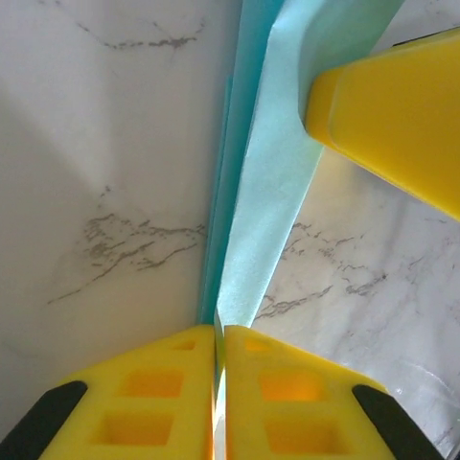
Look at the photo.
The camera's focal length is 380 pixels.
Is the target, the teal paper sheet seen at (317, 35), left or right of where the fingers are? right
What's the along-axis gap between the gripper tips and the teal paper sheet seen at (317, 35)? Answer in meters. around 0.03 meters
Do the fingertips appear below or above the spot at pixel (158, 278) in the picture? below
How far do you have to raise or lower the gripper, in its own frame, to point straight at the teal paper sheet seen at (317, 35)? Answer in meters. up: 0.07 meters
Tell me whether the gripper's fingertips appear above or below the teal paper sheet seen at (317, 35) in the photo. below
